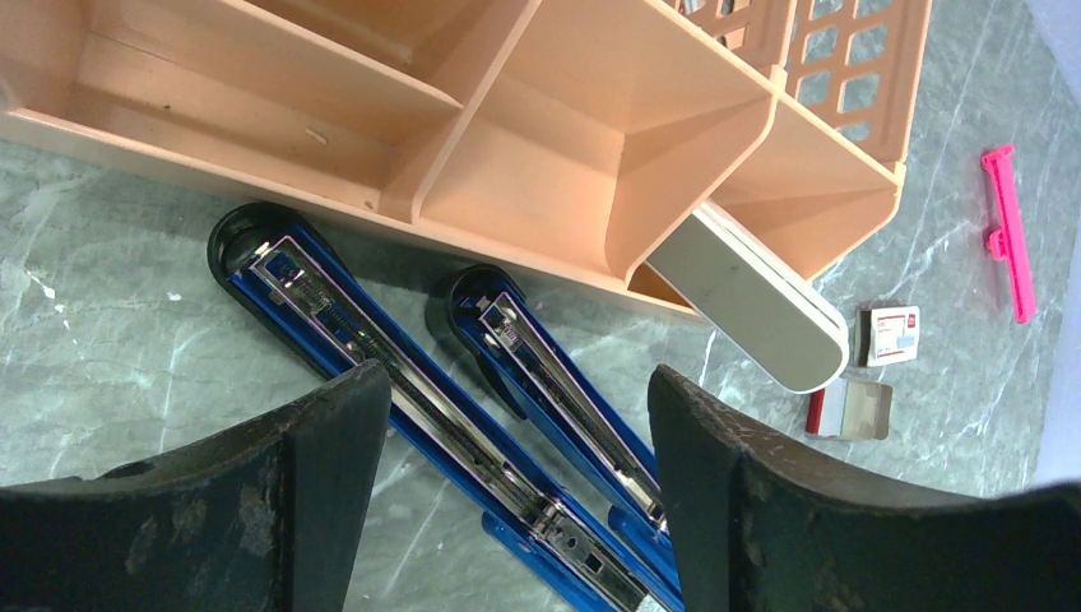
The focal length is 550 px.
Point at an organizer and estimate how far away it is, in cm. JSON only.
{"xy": [515, 133], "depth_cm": 18.1}
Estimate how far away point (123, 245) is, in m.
0.15
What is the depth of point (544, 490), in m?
0.20
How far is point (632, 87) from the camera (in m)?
0.17
